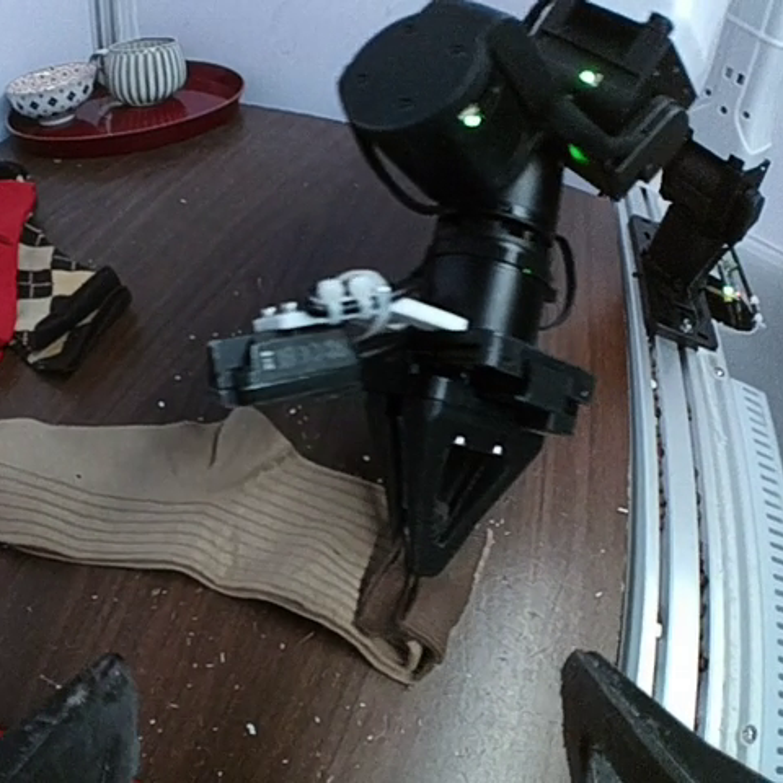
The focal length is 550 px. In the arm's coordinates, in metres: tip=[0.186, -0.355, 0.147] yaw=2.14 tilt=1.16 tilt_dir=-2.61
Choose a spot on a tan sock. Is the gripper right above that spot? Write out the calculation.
Tan sock: at (219, 504)
Going straight down, the gripper lands at: (321, 752)
Error right in the image ≈ -0.053 m
Error up in the image ≈ 0.114 m
Image right, in the arm's axes = (cos(yaw), sin(yaw)) = (cos(2.14), sin(2.14)) = (-0.539, 0.842)
Image up, in the arm's axes = (-sin(yaw), cos(yaw)) = (-0.842, -0.539)
Move = error right · image right + error up · image up = -0.053 · (-0.539, 0.842) + 0.114 · (-0.842, -0.539) = (-0.067, -0.106) m
Target = tip + move = (0.186, -0.355) + (-0.067, -0.106) = (0.119, -0.461) m
Length of the move = √((-0.067)² + (-0.106)²) = 0.125 m
Lined up (within 0.02 m)? 0.125 ≥ 0.02, so no
